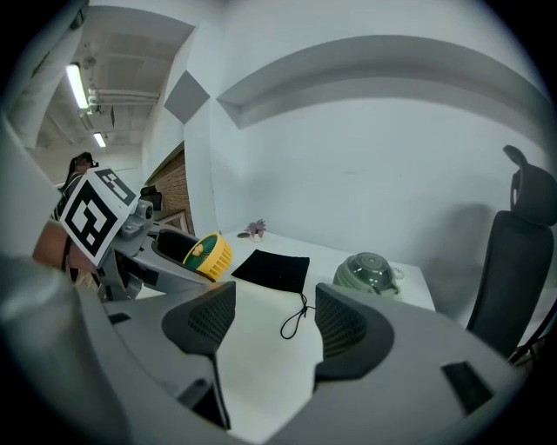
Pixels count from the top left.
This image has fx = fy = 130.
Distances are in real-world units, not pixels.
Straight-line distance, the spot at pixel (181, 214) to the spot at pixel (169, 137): 35.3 inches.
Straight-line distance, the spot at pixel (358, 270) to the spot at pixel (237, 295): 10.5 inches.
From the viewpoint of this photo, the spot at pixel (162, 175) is 73.1 inches away.
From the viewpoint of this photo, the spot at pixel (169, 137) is 41.6 inches away.
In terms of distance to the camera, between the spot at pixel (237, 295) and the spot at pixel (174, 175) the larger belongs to the spot at pixel (174, 175).
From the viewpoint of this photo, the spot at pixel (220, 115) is 21.4 inches away.
